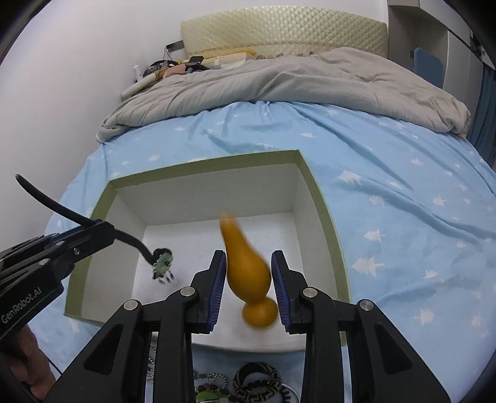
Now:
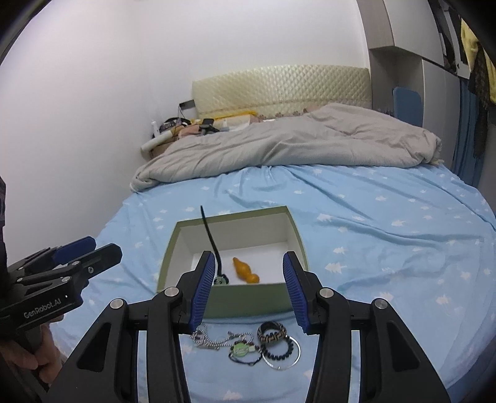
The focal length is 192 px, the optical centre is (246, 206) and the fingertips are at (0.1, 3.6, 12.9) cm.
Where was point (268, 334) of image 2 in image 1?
[251, 382]
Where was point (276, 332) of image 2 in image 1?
[266, 380]
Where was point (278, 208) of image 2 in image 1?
[283, 154]
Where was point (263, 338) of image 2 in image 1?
[242, 391]
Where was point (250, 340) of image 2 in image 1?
[222, 386]
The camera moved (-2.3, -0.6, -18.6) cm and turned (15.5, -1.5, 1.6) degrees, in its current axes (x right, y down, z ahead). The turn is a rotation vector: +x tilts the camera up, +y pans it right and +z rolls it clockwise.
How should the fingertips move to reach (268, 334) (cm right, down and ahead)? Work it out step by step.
Match in image 1: (251, 382)
Lens distortion: too large to triangulate
Estimated depth ≈ 27.3 cm
Right of the camera ≈ 3.7 cm
Down from the camera ≈ 21.8 cm
From the fingertips = (right, down, depth) - fingertips = (3.7, 21.8, 27.3) - (0.1, 3.6, 12.9) = (3.6, 18.2, 14.4) cm
Is that point where the fingertips would close? no
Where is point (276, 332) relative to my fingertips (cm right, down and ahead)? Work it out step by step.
Match in image 1: (266, 380)
Lens distortion: too large to triangulate
Estimated depth ≈ 26.1 cm
Right of the camera ≈ 4.9 cm
Down from the camera ≈ 20.5 cm
From the fingertips = (right, down, depth) - fingertips = (4.9, 20.5, 26.1) - (0.1, 3.6, 12.9) = (4.8, 16.9, 13.2) cm
Is that point where the fingertips would close? no
